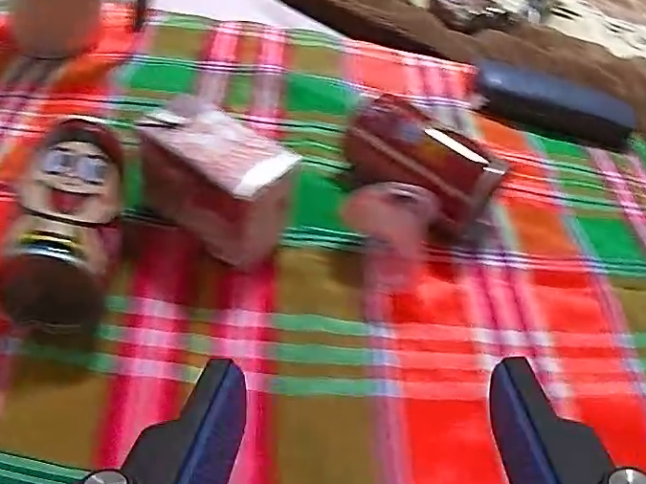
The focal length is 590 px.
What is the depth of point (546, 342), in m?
0.277
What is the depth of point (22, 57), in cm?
35.1
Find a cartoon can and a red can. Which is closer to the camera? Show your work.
Cartoon can: pixel (62, 222), depth: about 19.6 cm
Red can: pixel (427, 161), depth: about 29.9 cm
Compare the depths: 19.6 < 29.9
Closer to the camera: cartoon can
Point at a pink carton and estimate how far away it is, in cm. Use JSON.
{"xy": [218, 183], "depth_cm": 23.2}
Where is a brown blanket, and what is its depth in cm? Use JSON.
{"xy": [618, 6], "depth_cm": 114.8}
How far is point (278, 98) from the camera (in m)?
0.380
